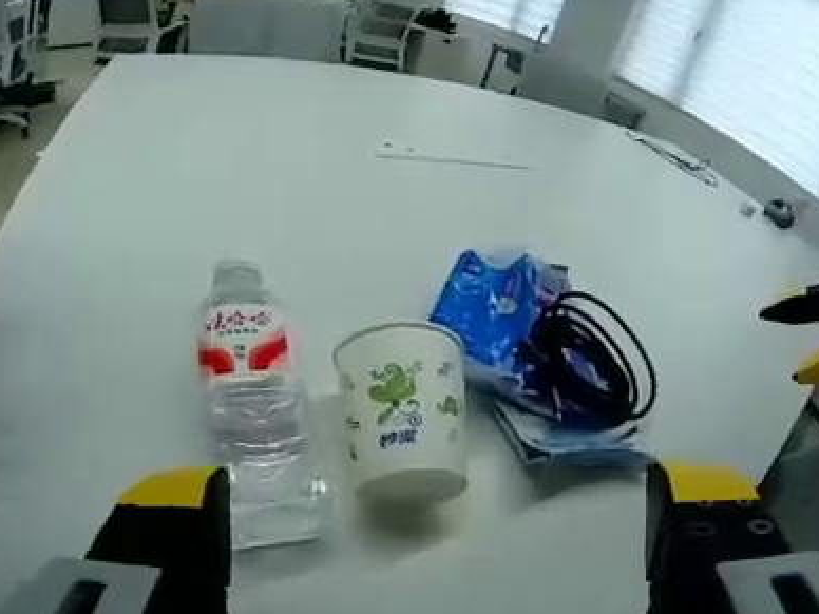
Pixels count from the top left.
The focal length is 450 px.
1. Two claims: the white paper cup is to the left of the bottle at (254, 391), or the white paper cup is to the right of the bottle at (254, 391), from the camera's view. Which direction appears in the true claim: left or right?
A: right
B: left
A
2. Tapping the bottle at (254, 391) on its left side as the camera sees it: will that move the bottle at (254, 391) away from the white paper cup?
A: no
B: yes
A
